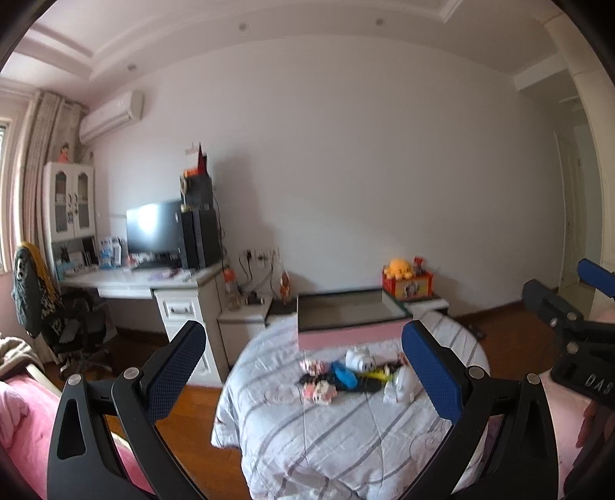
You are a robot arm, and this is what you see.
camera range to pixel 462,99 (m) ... 1.4
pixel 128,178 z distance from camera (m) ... 1.6
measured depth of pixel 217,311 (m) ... 1.4
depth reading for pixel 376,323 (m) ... 0.5
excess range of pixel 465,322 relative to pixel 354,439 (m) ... 1.4
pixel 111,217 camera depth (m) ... 1.6
